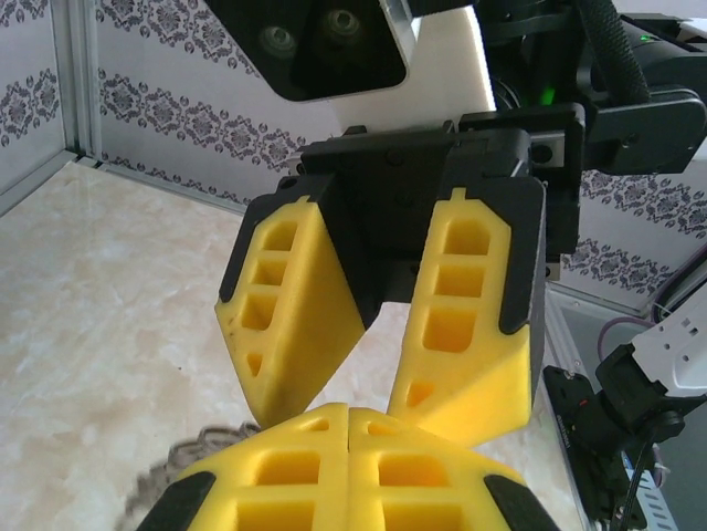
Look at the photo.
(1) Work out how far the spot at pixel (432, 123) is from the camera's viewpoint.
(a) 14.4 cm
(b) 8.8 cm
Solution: a
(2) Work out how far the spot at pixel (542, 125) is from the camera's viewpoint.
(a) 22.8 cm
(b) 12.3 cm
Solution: b
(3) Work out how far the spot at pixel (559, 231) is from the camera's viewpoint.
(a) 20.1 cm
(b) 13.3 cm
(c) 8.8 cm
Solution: b
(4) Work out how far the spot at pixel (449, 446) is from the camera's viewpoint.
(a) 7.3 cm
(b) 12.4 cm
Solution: a
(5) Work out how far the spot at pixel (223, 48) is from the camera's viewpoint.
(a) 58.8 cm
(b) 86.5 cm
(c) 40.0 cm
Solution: a
